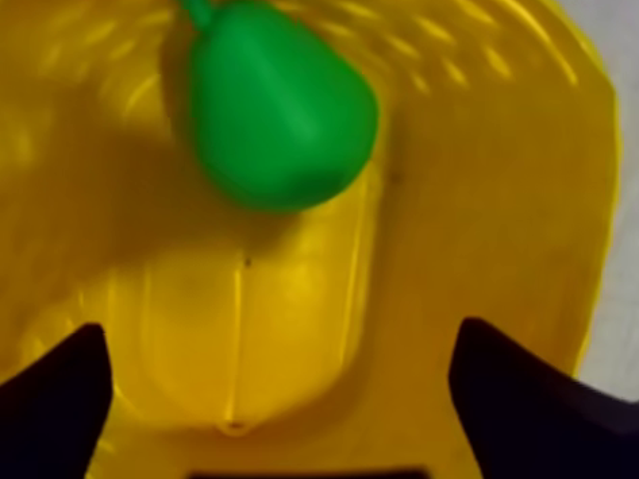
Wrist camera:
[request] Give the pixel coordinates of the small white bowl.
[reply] not visible
